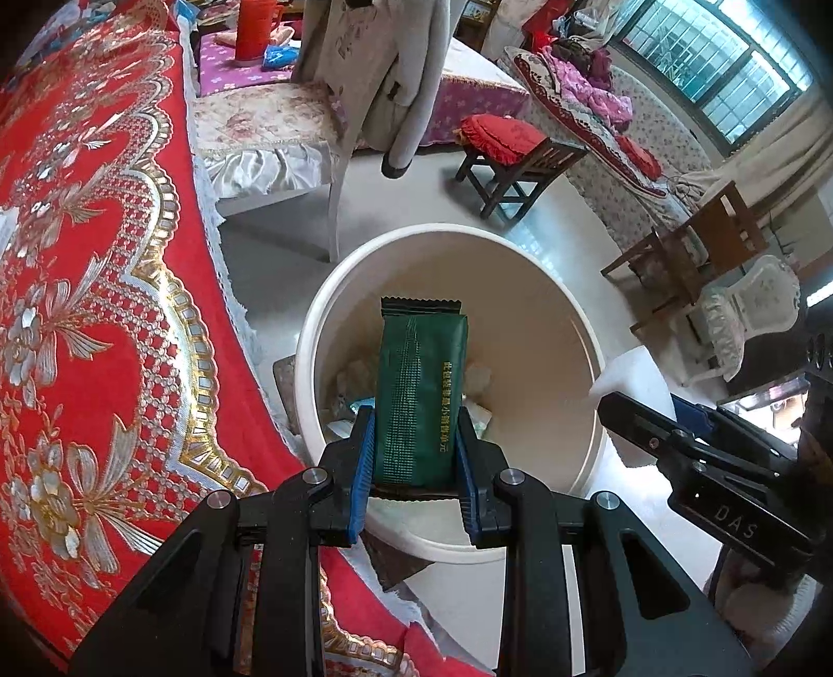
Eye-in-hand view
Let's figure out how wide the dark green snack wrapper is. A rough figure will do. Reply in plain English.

Probably around 29 millimetres.

